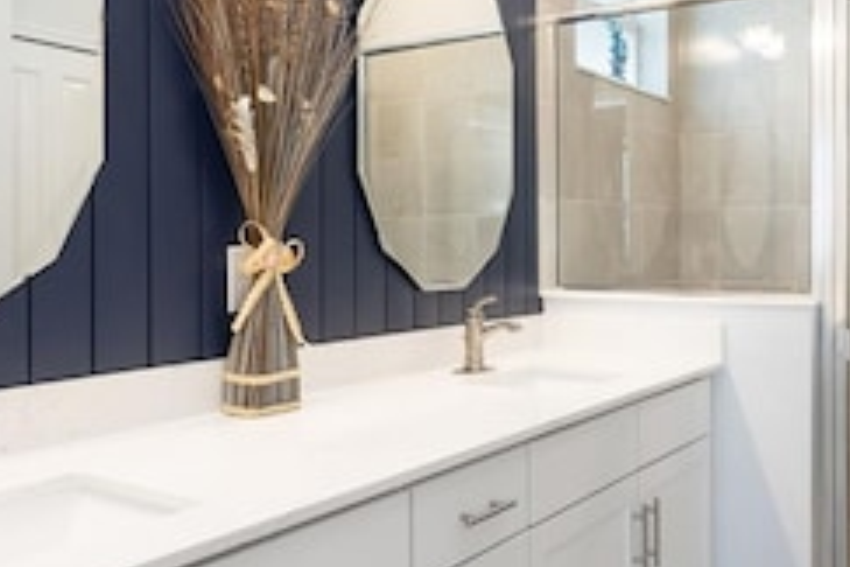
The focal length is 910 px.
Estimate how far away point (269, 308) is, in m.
1.64
